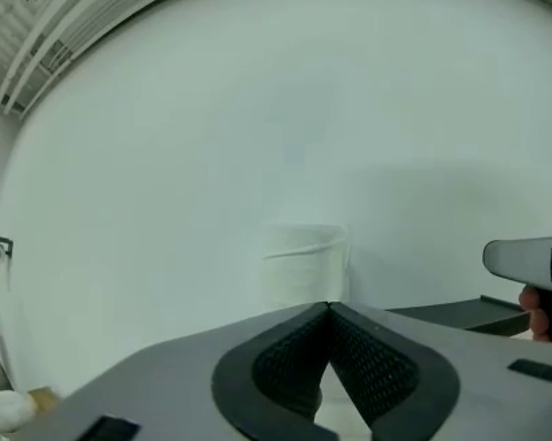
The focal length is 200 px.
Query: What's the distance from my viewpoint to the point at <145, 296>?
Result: about 0.339 m
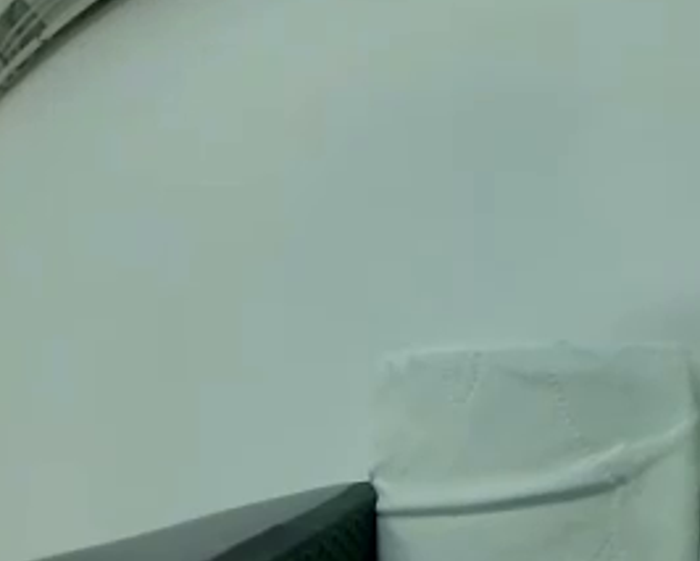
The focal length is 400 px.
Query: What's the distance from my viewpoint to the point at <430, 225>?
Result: about 0.287 m
